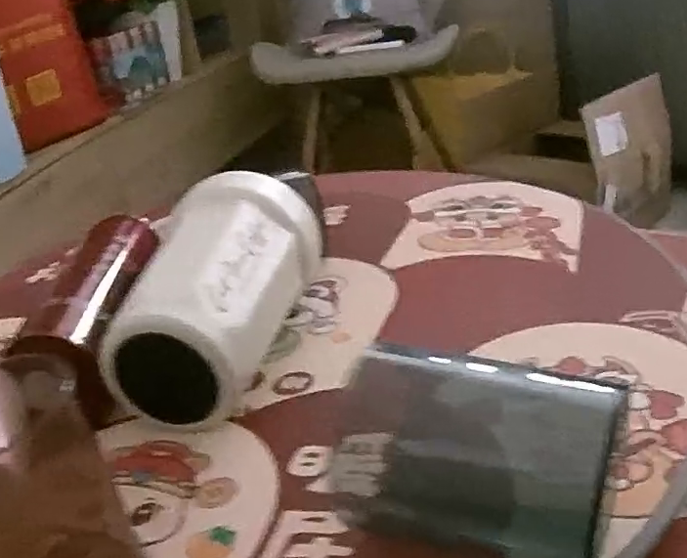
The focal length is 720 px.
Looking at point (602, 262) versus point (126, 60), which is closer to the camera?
point (602, 262)

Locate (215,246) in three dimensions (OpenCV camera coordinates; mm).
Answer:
(-61, -16, 346)

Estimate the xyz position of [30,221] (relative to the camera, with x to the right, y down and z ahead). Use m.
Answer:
(-0.483, -0.108, 1.068)

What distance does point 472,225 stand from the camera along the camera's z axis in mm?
515

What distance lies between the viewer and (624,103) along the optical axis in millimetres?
1350

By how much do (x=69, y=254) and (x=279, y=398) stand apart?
365mm

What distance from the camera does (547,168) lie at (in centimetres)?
146.6

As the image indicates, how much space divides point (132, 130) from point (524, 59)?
102.7cm

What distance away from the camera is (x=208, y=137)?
5.381 ft

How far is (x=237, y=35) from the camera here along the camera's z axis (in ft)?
6.466

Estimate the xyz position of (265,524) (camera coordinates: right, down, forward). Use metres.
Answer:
(-0.031, 0.094, 0.269)

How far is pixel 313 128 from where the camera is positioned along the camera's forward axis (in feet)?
5.279

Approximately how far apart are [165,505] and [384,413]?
116 millimetres

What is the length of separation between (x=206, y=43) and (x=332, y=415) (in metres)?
1.737

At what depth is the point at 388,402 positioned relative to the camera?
23.3 cm

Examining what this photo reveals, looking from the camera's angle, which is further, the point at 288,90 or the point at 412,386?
the point at 288,90

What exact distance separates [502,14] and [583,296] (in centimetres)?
159.8

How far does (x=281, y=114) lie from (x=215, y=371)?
5.956 ft

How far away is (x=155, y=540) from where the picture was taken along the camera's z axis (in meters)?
0.270

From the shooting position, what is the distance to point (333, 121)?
1810 mm

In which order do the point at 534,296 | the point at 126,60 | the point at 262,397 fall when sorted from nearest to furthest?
1. the point at 262,397
2. the point at 534,296
3. the point at 126,60

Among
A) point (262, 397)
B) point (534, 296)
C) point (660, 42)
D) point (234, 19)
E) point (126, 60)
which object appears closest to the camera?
point (262, 397)
